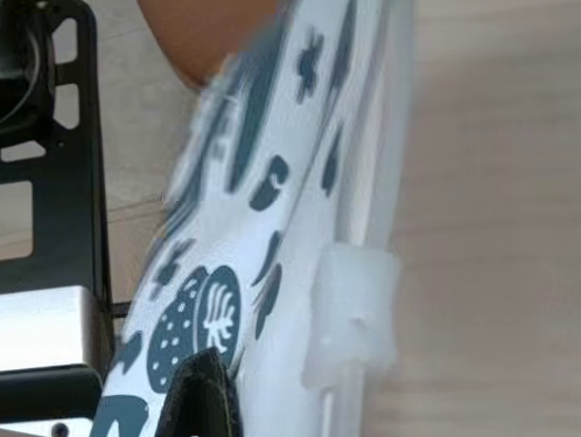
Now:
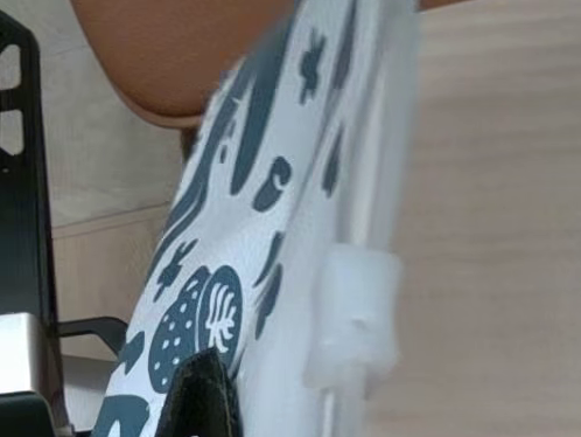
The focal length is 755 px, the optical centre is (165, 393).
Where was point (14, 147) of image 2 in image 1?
[70, 122]
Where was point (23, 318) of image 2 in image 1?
[77, 291]
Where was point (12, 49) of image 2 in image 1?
[69, 23]
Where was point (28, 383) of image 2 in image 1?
[80, 356]
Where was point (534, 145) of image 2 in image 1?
out of view
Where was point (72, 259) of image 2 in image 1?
[126, 243]
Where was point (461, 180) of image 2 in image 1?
[531, 139]
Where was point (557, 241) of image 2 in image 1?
out of view
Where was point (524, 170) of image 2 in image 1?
out of view
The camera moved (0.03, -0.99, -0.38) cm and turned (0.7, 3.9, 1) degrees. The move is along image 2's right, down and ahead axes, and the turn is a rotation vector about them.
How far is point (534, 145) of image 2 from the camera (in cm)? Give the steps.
Same point in image 1: out of view, so can't triangulate
Depth: about 28.5 cm
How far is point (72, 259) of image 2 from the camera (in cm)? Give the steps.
Same point in image 1: (126, 243)
Lens distortion: small
Without the rotation = (126, 243) rotated by (-0.7, -3.9, -1) degrees = (72, 253)
Disparity in y = 253 - 259 = -6 px, too small to triangulate
Depth: about 125.1 cm
